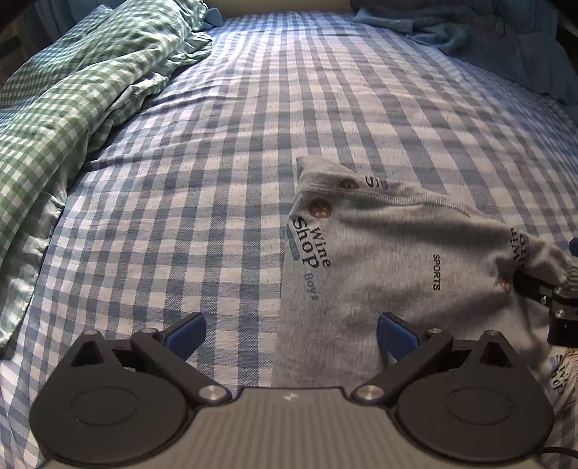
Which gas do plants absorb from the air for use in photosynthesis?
Plants absorb carbon dioxide for use in photosynthesis.
what's the real distance the checked bed sheet @ (224,151) to the grey pants @ (397,259)
20.9 centimeters
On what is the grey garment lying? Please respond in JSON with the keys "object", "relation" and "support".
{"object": "grey garment", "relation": "on", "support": "blue and white checked sheet"}
Depth of pixel (152,305) from the viewer?
18.7 centimeters
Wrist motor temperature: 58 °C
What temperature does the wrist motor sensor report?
The wrist motor sensor reports a temperature of 58 °C.
Find which of the checked bed sheet @ (224,151) and the grey pants @ (397,259) lies farther from the camera.
the checked bed sheet
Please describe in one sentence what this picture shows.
A black robotic gripper with blue-tipped fingers is positioned above a grey garment with printed lettering, which lies on a blue and white checked sheet.
